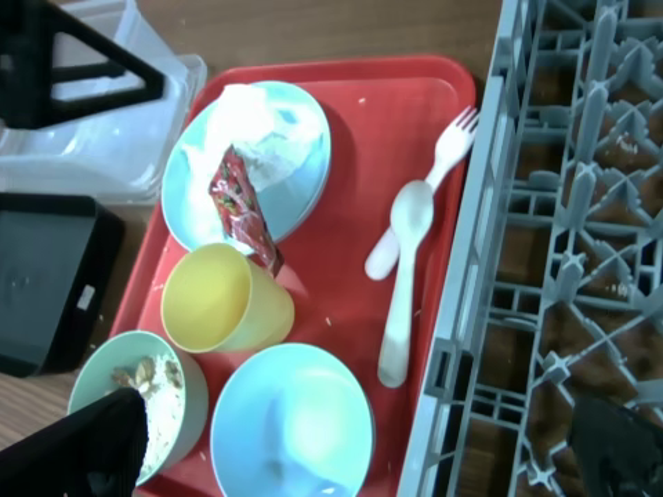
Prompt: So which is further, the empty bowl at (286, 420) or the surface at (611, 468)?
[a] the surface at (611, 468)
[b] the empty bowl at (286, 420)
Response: [b]

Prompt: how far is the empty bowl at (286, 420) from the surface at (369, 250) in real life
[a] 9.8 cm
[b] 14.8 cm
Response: [b]

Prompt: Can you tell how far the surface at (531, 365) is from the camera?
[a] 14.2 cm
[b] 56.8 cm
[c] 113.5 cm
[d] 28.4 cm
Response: [d]

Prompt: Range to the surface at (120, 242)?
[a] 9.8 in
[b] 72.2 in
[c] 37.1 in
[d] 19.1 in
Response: [d]

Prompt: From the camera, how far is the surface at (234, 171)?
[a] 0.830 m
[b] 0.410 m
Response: [b]

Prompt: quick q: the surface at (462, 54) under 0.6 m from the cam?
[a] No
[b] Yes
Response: [b]

